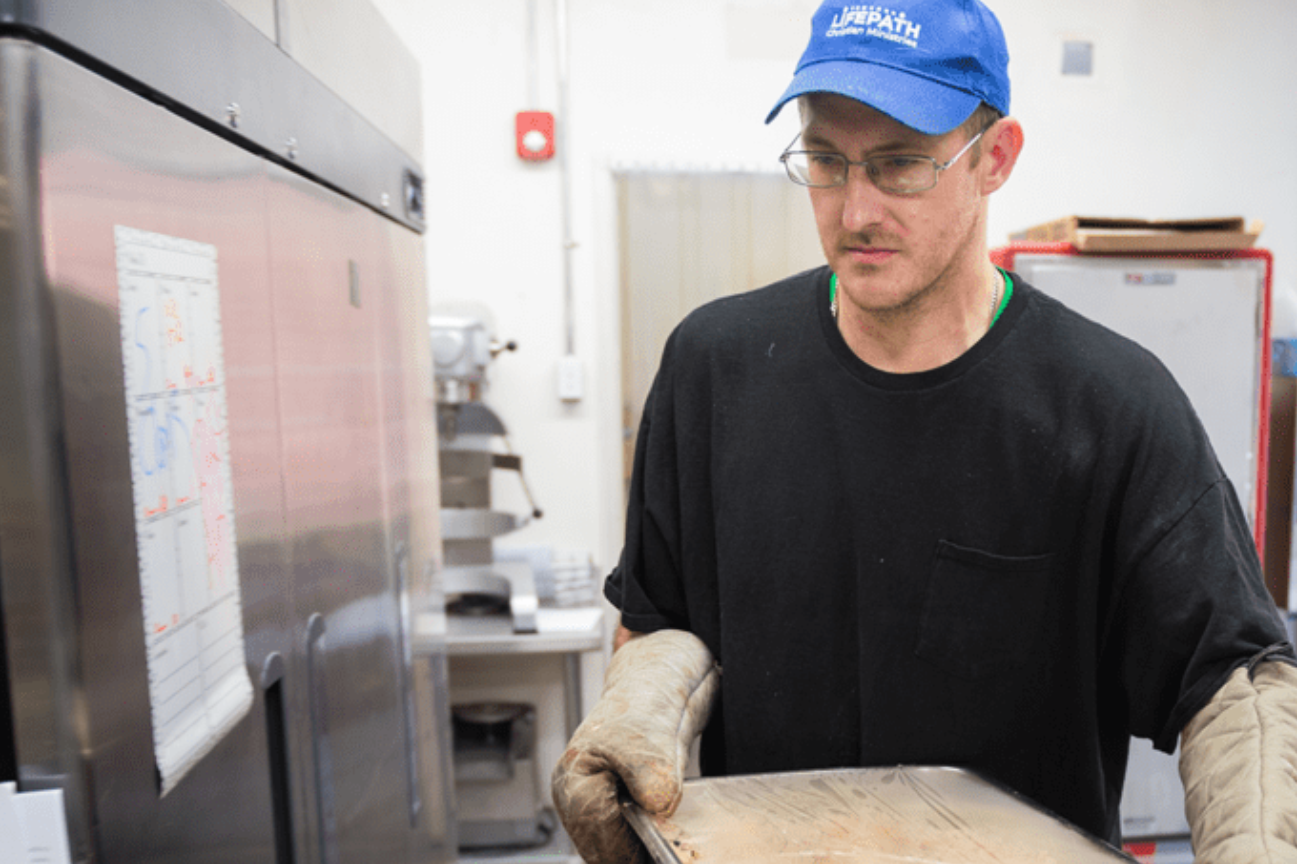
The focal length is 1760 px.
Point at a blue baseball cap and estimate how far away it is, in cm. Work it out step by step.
Location: (906, 50)
Opposite edges: (809, 41), (1006, 58)
Size in pixels = sqrt((1006 - 809)**2 + (58 - 41)**2) = 198 px
Real size ~ 18.2 cm
Depth = focal length * real size / size in pixels = 1760 * 18.2 / 198 = 161.8 cm
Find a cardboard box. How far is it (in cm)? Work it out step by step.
Location: (1145, 235)
Opposite edges: (1013, 235), (1261, 233)
Size in pixels = sqrt((1261 - 1013)**2 + (235 - 233)**2) = 248 px
Real size ~ 50.4 cm
Depth = focal length * real size / size in pixels = 1760 * 50.4 / 248 = 357.7 cm
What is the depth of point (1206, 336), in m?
3.670
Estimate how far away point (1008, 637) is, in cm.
172.6
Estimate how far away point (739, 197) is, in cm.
402.2
